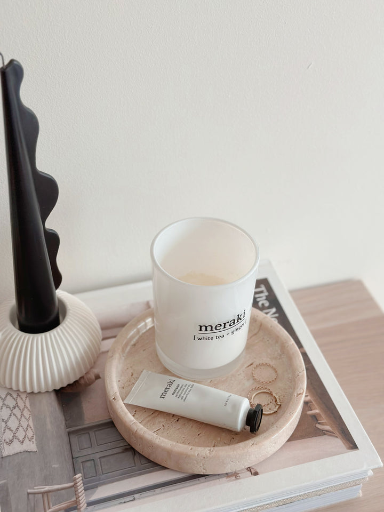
- The white hand cream tube at (194, 401) width (inches)? Roughly is fine.
- 1 inch.
- Figure out the length of the white hand cream tube at (194, 401). Measure in inches. Roughly is fine.
- 4 inches.
- Before the grasp: does the round travertine tray at (194, 434) fit within a 4 inches grip aperture?
- No.
- how wide the white glass candle jar at (202, 295) is (inches)? Roughly is fine.
- 3 inches.
- So how far is the white glass candle jar at (202, 295) from the round travertine tray at (194, 434) (inches)? Roughly is fine.
- 4 inches.
- Compute the depth of the white glass candle jar at (202, 295) in camera coordinates. Measure in inches. Roughly is fine.
- 21 inches.
